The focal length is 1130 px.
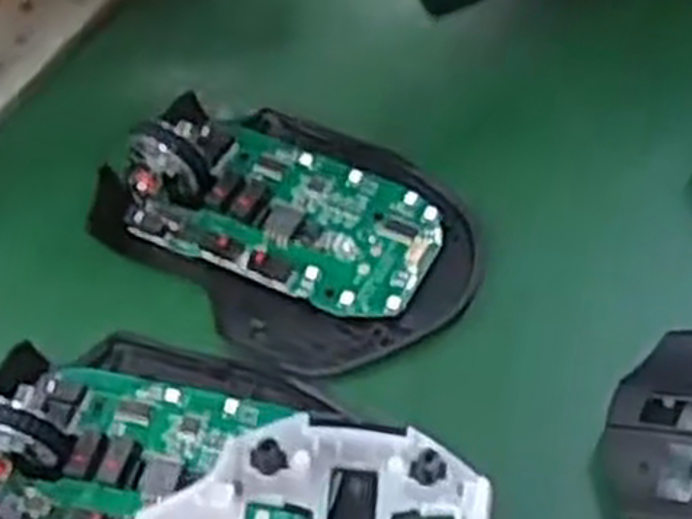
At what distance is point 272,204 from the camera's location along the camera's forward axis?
0.337 metres

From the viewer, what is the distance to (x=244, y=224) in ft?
1.097

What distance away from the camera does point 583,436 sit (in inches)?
11.62

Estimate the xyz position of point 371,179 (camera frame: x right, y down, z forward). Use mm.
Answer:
(8, -24, 337)

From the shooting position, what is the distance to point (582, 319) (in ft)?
1.023

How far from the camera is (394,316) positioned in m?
0.314

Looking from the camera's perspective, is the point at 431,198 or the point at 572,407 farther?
the point at 431,198

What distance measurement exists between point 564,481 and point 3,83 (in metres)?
0.230

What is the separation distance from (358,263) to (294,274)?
18 mm

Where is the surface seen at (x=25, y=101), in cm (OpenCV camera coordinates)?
(-10.5, -5.2, 38.7)

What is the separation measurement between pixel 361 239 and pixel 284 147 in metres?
0.043

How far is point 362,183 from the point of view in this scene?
337mm

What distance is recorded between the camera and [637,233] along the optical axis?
323 mm

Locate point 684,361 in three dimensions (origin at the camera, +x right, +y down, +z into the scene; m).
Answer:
(0.086, 0.026, 0.282)

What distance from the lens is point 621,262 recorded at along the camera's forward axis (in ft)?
1.047

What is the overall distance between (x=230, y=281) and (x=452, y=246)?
0.213 ft

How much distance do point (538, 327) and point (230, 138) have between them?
0.365 feet

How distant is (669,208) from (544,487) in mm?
93

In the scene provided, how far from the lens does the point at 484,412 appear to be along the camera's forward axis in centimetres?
30.1
